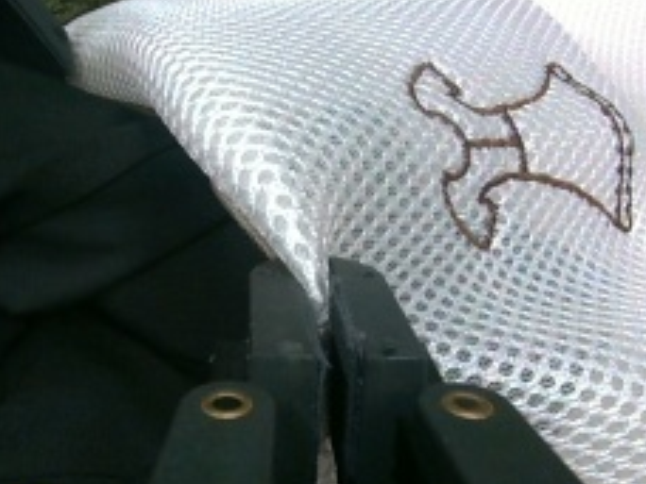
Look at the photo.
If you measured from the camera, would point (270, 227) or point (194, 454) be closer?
point (194, 454)
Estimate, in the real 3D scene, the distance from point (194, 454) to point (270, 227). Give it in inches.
~2.2 inches
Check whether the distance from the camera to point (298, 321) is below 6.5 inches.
yes
